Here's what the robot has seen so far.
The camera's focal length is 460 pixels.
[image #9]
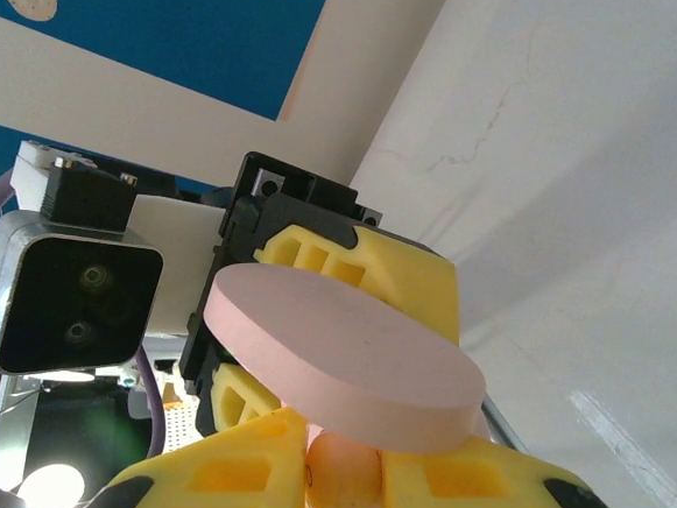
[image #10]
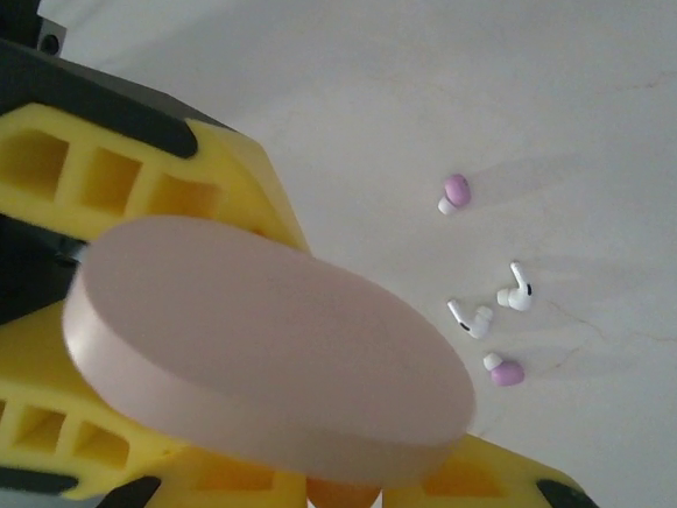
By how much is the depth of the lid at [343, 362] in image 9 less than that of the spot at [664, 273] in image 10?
22 centimeters

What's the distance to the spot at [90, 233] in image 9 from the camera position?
13 centimeters

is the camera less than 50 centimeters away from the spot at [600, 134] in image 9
yes

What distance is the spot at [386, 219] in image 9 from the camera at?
61 centimeters

